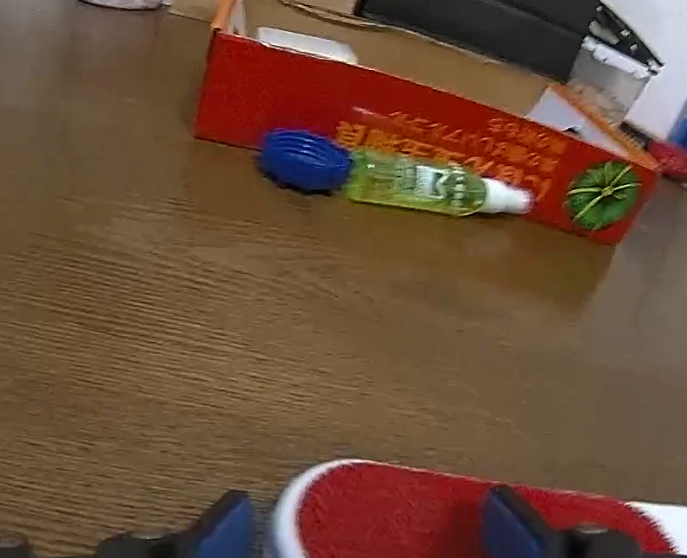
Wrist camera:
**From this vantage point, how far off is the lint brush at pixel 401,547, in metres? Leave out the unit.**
0.143

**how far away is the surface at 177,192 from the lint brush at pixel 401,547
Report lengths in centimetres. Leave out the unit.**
24.1

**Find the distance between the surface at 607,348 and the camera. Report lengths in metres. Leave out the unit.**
0.334

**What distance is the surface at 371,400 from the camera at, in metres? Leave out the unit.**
0.241

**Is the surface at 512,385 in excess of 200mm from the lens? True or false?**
True

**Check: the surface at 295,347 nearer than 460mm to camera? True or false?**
True

